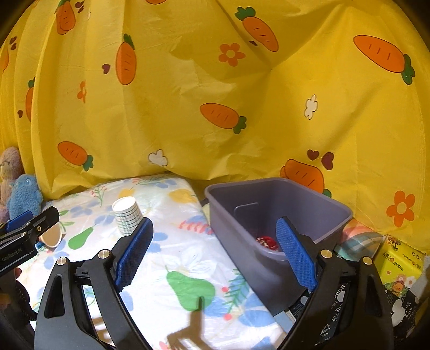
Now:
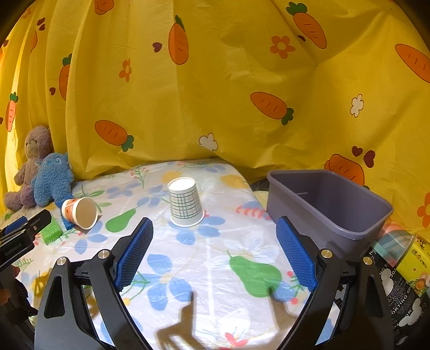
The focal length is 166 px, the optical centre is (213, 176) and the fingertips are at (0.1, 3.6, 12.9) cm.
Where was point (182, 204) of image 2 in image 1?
[125, 223]
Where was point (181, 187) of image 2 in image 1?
[123, 206]
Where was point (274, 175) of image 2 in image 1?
[212, 189]
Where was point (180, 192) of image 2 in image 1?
[121, 211]
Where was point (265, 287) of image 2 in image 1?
[199, 301]
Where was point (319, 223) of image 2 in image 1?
[244, 241]
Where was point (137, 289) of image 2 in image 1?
[90, 299]
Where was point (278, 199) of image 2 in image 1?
[215, 214]
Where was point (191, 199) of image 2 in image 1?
[133, 218]
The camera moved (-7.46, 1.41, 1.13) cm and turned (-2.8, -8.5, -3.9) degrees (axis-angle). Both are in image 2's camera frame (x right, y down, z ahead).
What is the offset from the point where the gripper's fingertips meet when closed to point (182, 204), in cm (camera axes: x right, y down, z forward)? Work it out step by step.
Same point in image 1: (125, 223)
Lens distortion: too large to triangulate
Depth ≈ 28.8 cm
Right of the camera ≈ -5.6 cm
Down from the camera ≈ 5.0 cm
From the fingertips = (right, down, depth) - fingertips = (-5.6, 5.0, 28.8) - (0.1, 3.6, 12.9) = (-5.7, 1.4, 15.9) cm
Would the fingertips close on that exact spot? no
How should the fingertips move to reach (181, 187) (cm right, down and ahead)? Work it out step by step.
Same point in image 1: (123, 206)
Lens distortion: too large to triangulate
Depth ≈ 28.8 cm
Right of the camera = (x - centre x) * depth / focal length = (181 - 213) * 28.8 / 166 = -5.6 cm
Down from the camera = (y - centre y) * depth / focal length = (187 - 176) * 28.8 / 166 = 1.9 cm
From the fingertips = (right, down, depth) - fingertips = (-5.6, 1.9, 28.8) - (0.1, 3.6, 12.9) = (-5.7, -1.7, 15.9) cm
Would the fingertips close on that exact spot? no
